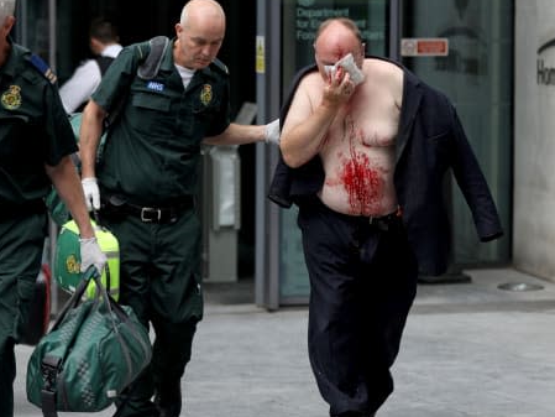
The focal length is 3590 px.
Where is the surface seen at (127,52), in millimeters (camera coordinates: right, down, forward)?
(-616, -642, 14793)

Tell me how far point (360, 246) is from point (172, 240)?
0.78 meters

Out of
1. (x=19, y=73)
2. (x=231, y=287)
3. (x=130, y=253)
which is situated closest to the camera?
(x=19, y=73)

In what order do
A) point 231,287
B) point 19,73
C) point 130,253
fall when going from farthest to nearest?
point 231,287 > point 130,253 > point 19,73

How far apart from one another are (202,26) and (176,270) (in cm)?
102

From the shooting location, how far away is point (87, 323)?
41.3ft

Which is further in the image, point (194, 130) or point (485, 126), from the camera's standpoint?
point (485, 126)

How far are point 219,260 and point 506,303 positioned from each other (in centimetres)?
255

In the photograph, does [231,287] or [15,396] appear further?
[231,287]

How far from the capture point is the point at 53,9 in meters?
20.6

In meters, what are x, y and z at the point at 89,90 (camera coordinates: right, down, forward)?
(-1.16, -0.73, 22.24)

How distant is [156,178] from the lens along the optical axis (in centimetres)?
1454

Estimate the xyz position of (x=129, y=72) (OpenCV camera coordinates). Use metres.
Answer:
(-0.60, -0.55, 14.61)

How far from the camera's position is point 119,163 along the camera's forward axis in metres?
14.7

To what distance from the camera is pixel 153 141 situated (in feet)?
47.8

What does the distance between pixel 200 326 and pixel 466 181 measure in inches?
241

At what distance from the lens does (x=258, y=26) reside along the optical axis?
21.2 meters

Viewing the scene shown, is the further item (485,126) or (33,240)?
(485,126)

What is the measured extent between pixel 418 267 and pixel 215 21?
1479mm

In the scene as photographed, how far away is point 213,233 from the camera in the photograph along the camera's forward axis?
2392cm

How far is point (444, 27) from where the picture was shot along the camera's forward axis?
958 inches

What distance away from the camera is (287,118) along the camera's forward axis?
48.3 feet

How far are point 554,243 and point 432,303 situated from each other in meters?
1.63
